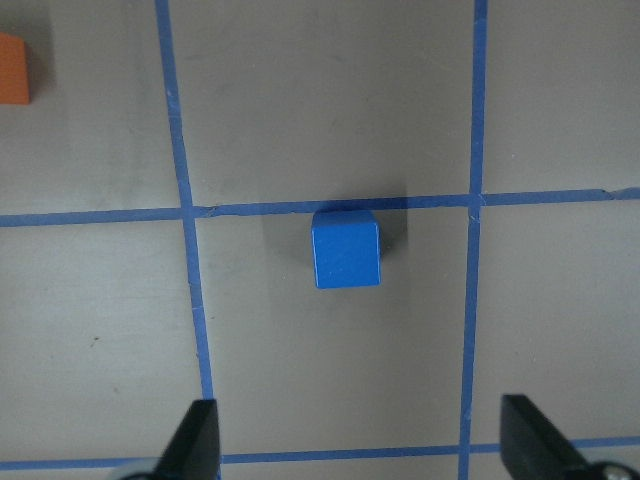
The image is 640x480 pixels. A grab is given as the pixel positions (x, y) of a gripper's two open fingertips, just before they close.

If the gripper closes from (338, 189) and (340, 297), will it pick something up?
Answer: Yes

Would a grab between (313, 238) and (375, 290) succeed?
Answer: No

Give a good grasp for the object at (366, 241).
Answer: [[300, 248], [388, 242]]

